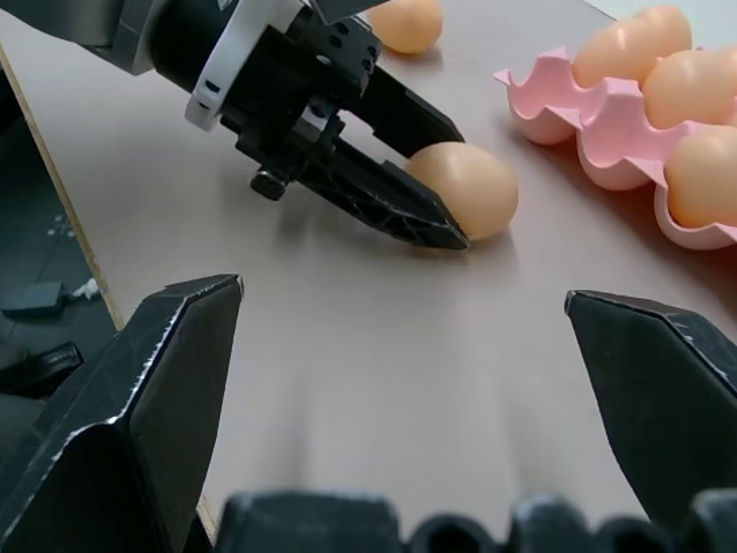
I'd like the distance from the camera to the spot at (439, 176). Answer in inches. 8.9 in.
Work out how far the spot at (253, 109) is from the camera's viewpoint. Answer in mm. 201 mm.
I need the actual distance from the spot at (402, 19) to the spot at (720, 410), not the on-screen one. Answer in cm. 29.6 cm.
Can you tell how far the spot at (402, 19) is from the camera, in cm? 30.8 cm.
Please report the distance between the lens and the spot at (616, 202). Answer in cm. 27.0 cm.
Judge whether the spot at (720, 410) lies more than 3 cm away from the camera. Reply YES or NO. YES.
